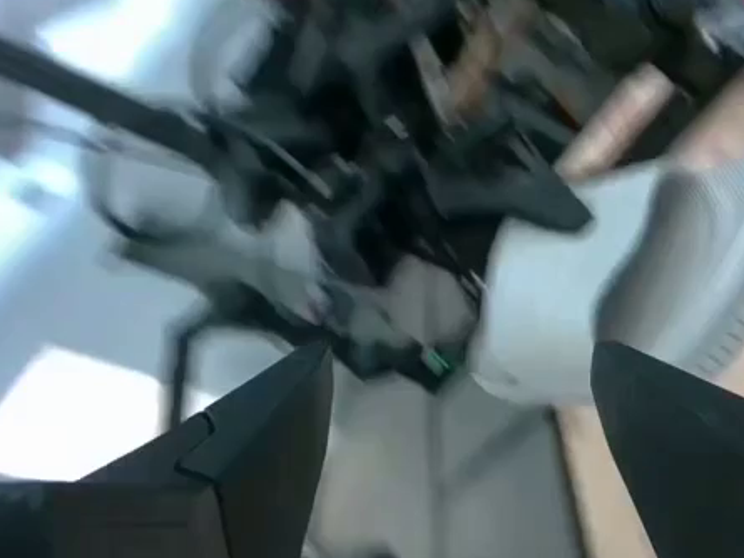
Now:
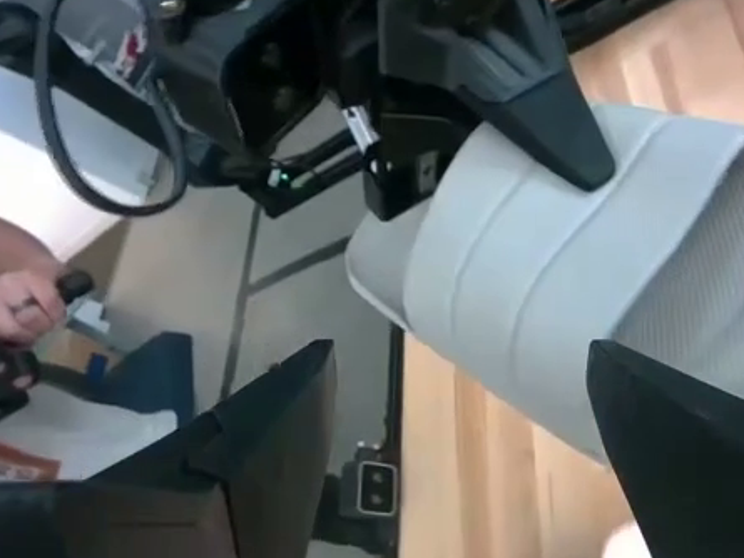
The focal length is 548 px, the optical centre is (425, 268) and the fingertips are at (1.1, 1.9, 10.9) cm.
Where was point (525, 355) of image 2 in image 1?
[548, 341]
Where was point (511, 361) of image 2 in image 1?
[545, 350]
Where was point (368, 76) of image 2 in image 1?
[440, 222]
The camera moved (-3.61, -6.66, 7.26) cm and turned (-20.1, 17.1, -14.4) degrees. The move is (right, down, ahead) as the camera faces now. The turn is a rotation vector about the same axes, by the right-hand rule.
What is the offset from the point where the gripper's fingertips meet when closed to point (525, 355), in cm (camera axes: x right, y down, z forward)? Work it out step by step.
Same point in image 1: (548, 341)
Lens distortion: small
Without the rotation = (548, 341) rotated by (20.1, -17.1, 14.4) degrees = (385, 155)
Disparity in y = 155 − 355 = -200 px
Pixels from centre = 155 − 268 = -113 px
Depth = (focal length × move down − pixels from centre × move ahead) / disparity = (548 × (-6.66) − (-113) × 7.26) / (-200) = (-3649.68 − (-820.38)) / (-200) = -2829.3 / (-200) = 14.1 cm
Right of the camera = (x − centre x) × depth / focal length = (525 − 425) × 14.1 / 548 = 2.6 cm
Down from the camera = (y − centre y) × depth / focal length = (355 − 268) × 14.1 / 548 = 2.2 cm
From the fingertips = (right, down, depth) − fingertips = (2.6, 2.2, 14.1) − (1.1, 1.9, 10.9) = (1.5, 0.3, 3.2) cm
Between the fingers? no
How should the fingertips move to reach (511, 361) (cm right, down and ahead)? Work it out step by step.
Same point in image 1: (545, 350)
Lens distortion: small
Without the rotation = (545, 350) rotated by (20.1, -17.1, 14.4) degrees = (380, 163)
Disparity in y = 163 − 361 = -198 px
Pixels from centre = 163 − 268 = -105 px
Depth = (focal length × move down − pixels from centre × move ahead) / disparity = (548 × (-6.66) − (-105) × 7.26) / (-198) = (-3649.68 − (-762.3)) / (-198) = -2887.38 / (-198) = 14.6 cm
Right of the camera = (x − centre x) × depth / focal length = (511 − 425) × 14.6 / 548 = 2.3 cm
Down from the camera = (y − centre y) × depth / focal length = (361 − 268) × 14.6 / 548 = 2.5 cm
From the fingertips = (right, down, depth) − fingertips = (2.3, 2.5, 14.6) − (1.1, 1.9, 10.9) = (1.2, 0.6, 3.7) cm
Between the fingers? no
